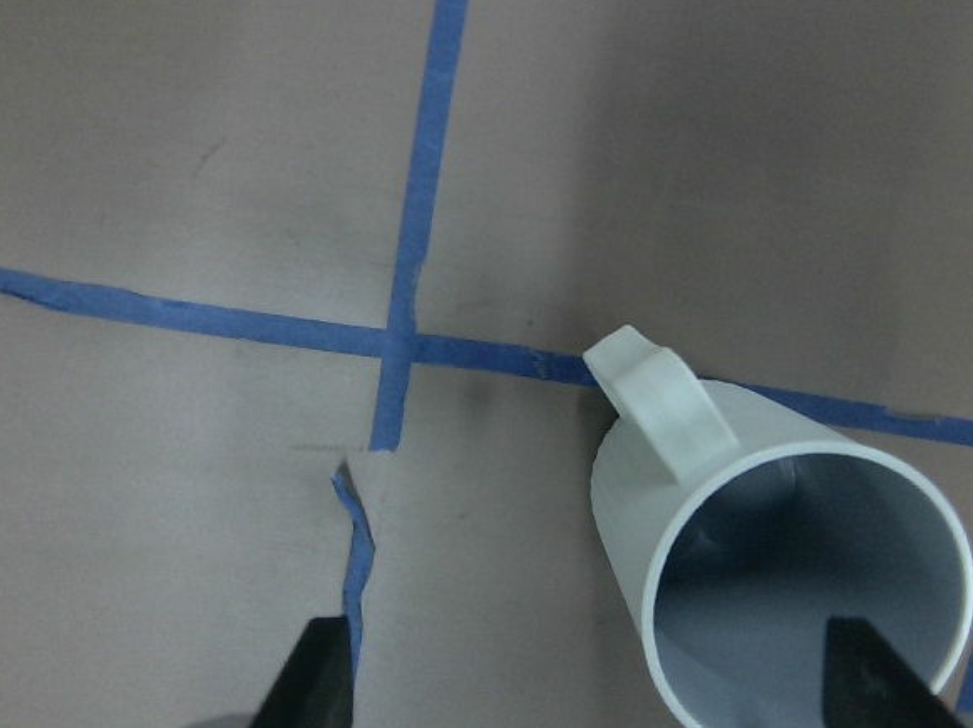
Query: Distance from the jaw tips to the cup along the approach axis?
Result: 11.5 cm.
Query: Would the gripper have to move left or right to meet the cup?
Result: Right.
